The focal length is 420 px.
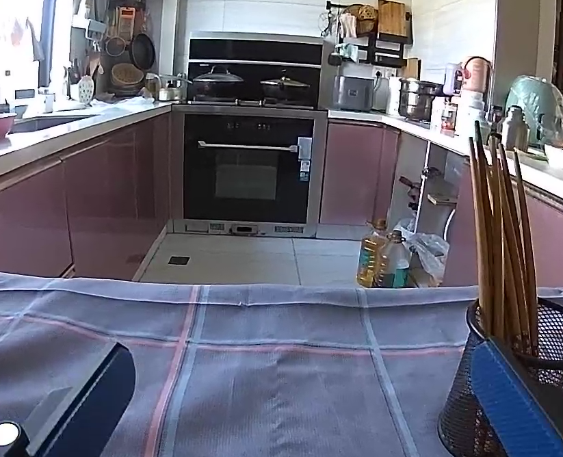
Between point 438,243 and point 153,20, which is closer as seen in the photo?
point 438,243

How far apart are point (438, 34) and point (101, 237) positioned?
2195 mm

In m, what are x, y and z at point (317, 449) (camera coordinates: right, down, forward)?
(0.023, 0.149, 0.256)

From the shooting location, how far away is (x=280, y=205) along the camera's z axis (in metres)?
2.603

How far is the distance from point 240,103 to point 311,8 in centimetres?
96.6

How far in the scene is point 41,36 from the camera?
188.7 cm

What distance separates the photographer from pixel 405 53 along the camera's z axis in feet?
9.158

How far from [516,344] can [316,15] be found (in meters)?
2.945

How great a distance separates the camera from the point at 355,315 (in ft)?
1.359

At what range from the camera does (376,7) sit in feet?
8.866

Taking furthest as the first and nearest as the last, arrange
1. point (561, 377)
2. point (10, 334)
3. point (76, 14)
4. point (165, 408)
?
point (76, 14) > point (10, 334) > point (165, 408) > point (561, 377)

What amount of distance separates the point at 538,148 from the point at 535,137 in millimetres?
88

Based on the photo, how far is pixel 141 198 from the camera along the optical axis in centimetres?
200.7

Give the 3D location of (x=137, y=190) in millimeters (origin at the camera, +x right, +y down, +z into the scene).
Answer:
(-685, -178, 1913)

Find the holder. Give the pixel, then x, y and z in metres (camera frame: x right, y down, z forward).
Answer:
(466, 421), at (0.121, 0.129, 0.239)

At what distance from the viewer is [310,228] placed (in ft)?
8.711

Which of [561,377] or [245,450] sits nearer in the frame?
[561,377]

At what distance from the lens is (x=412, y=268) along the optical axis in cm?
193.4
